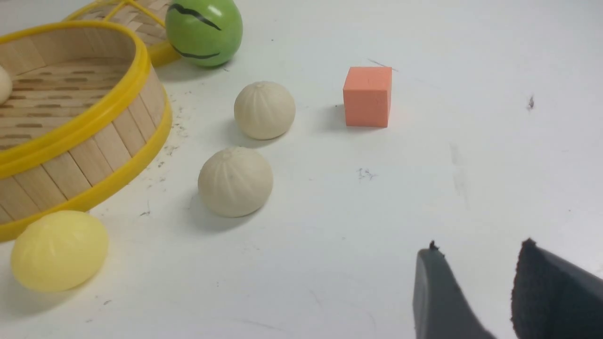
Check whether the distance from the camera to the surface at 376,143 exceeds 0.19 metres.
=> Yes
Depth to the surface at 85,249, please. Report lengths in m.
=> 0.259 metres.
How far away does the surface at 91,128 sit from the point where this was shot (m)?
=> I'd estimate 0.295 metres.
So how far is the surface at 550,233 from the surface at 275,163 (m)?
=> They're about 0.190 metres apart.
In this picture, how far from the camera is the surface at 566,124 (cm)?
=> About 31.9 centimetres.
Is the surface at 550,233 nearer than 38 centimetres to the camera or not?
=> Yes
